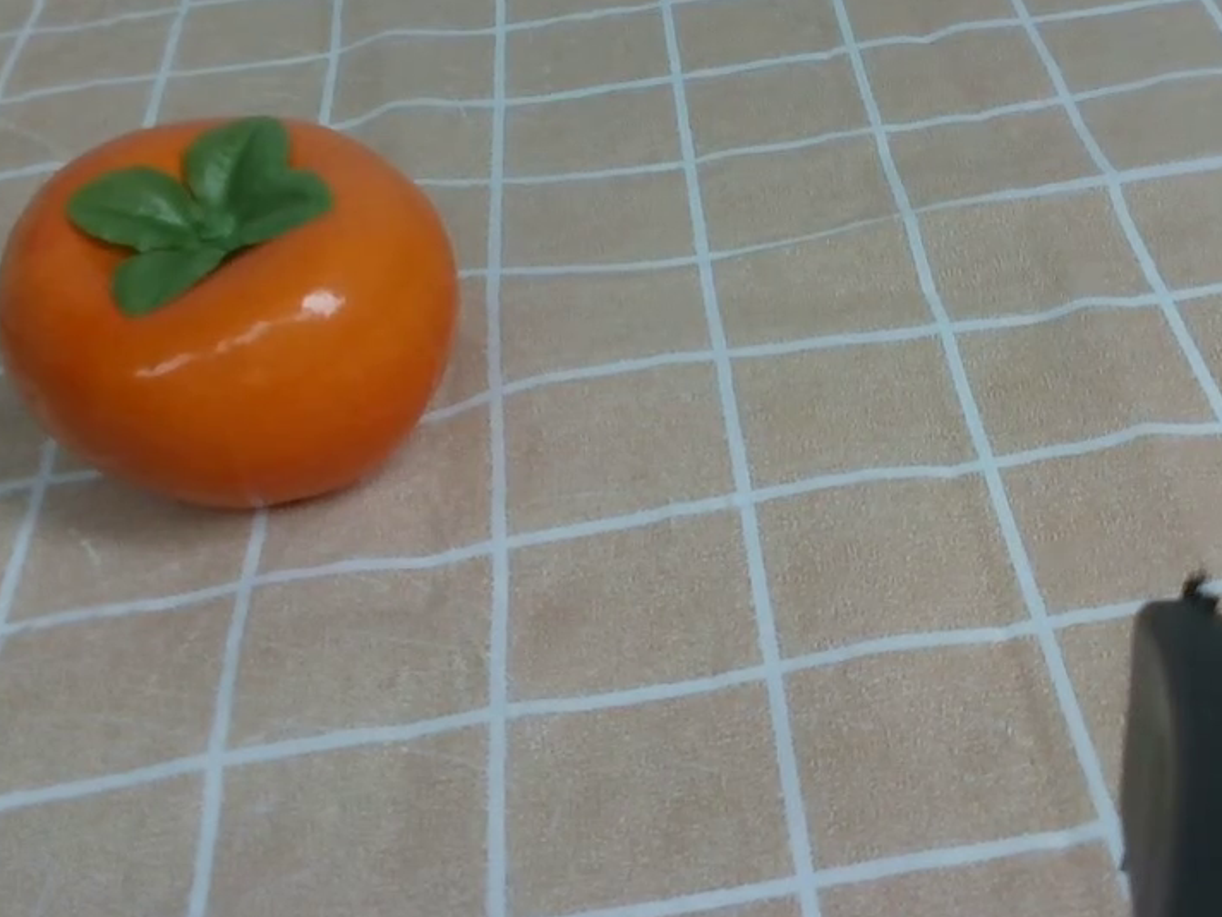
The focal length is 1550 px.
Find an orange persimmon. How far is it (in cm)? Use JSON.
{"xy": [223, 304], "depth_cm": 27.6}
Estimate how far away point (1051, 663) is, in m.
0.263
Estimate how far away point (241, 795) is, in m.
0.262
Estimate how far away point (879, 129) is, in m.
0.386
